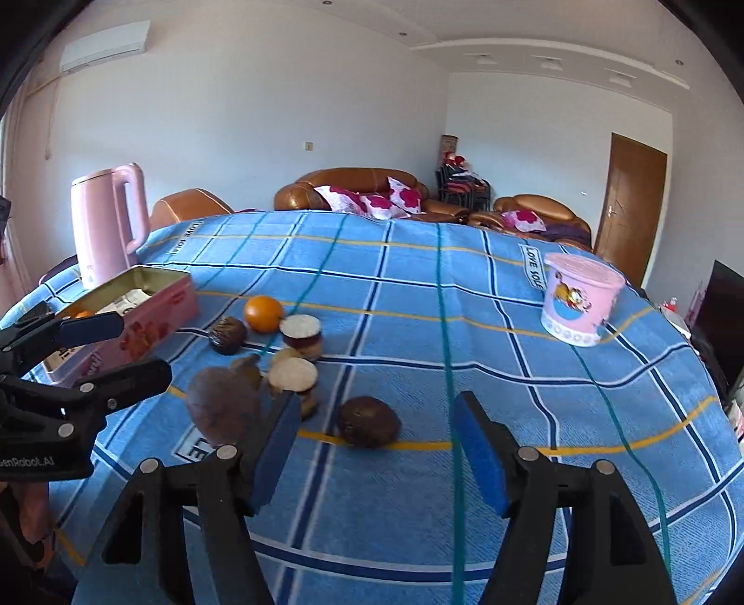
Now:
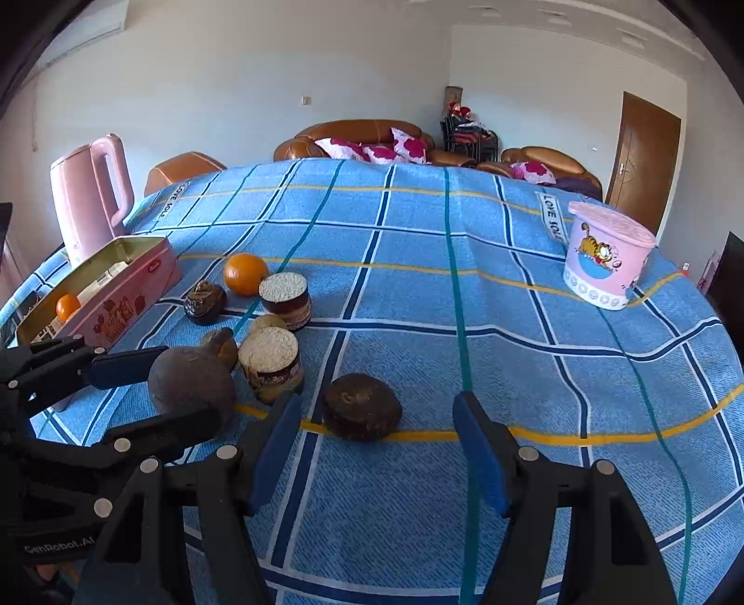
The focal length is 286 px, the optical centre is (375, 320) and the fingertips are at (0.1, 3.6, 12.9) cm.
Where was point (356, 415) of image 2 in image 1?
[364, 427]
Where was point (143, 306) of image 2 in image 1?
[165, 333]
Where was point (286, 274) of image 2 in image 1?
[302, 316]
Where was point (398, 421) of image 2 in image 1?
[397, 434]
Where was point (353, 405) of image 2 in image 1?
[363, 418]
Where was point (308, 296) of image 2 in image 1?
[321, 335]
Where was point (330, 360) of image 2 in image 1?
[340, 388]
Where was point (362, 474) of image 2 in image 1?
[369, 474]
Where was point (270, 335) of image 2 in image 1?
[293, 363]
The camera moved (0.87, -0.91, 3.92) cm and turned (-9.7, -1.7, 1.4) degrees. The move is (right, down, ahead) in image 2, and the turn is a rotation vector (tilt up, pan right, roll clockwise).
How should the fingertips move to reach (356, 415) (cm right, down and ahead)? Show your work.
In image 1: (364, 427)
Lens distortion: small
Corrected for the turn = (364, 427) rotated by (9.7, 1.7, -1.4) degrees = (375, 375)
Disparity in y = 375 - 415 = -40 px
Pixels from centre = 375 - 320 = 55 px
Depth = (focal length * move down - pixels from centre * move ahead) / disparity = (286 * (-0.91) - 55 * 3.92) / (-40) = (-260.26 - 215.6) / (-40) = -475.86 / (-40) = 11.9 cm
Right of the camera = (x - centre x) * depth / focal length = (356 - 375) * 11.9 / 286 = -0.8 cm
Down from the camera = (y - centre y) * depth / focal length = (415 - 320) * 11.9 / 286 = 4.0 cm
From the fingertips = (right, down, depth) - fingertips = (-0.8, 4.0, 11.9) - (0.1, 3.6, 12.9) = (-0.9, 0.4, -1.0) cm
Between the fingers? yes
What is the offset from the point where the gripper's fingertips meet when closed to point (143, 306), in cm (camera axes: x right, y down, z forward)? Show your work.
In image 1: (165, 333)
Lens distortion: too large to triangulate
Estimated depth: about 20.1 cm
Right of the camera: about -21.6 cm
Down from the camera: about -1.3 cm
From the fingertips = (right, down, depth) - fingertips = (-21.6, -1.3, 20.1) - (0.1, 3.6, 12.9) = (-21.7, -4.9, 7.2) cm
Between the fingers? no
